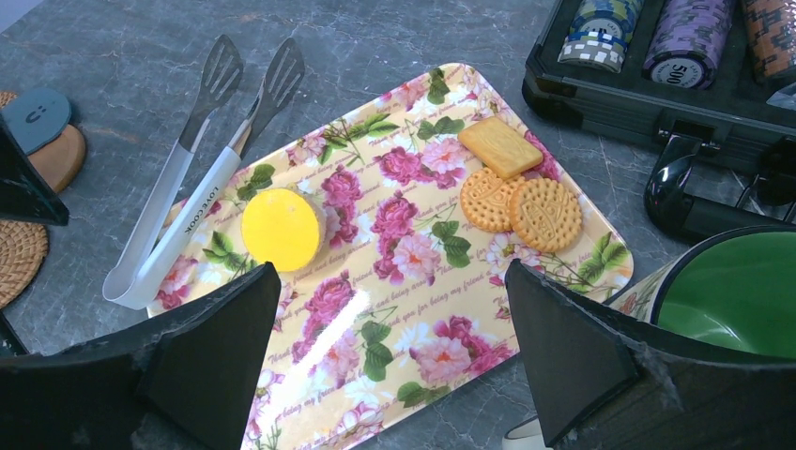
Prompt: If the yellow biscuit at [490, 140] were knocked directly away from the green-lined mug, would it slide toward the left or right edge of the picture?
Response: Left

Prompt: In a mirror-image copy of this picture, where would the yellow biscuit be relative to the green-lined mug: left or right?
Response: Right

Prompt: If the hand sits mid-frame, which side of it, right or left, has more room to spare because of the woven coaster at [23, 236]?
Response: Right

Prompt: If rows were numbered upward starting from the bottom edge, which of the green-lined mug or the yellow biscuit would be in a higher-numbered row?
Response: The yellow biscuit

